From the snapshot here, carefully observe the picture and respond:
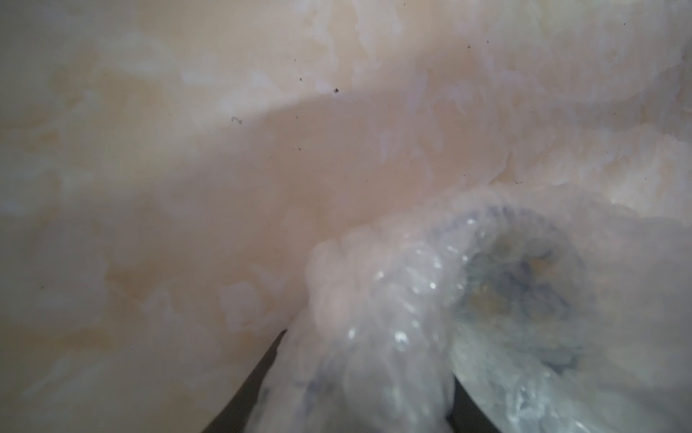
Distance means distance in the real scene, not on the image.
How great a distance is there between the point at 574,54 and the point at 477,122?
0.410ft

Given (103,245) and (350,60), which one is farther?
(350,60)

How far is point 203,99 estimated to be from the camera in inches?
3.22

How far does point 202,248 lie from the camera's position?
82 millimetres

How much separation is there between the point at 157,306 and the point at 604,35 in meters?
0.345

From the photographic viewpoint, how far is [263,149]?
0.090 metres

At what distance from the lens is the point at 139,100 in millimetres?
75

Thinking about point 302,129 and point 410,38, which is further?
point 410,38

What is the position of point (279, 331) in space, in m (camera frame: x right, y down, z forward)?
(-0.026, 0.043, 0.093)

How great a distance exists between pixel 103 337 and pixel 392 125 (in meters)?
0.126

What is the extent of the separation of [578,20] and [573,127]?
0.256 ft

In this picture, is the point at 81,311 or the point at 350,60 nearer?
the point at 81,311

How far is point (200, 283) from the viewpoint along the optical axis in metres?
0.082

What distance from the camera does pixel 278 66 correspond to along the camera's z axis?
0.302ft

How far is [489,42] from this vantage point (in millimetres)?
143

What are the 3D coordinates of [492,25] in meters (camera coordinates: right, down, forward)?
(0.086, -0.103, 0.144)

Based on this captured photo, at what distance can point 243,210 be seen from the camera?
3.44 inches
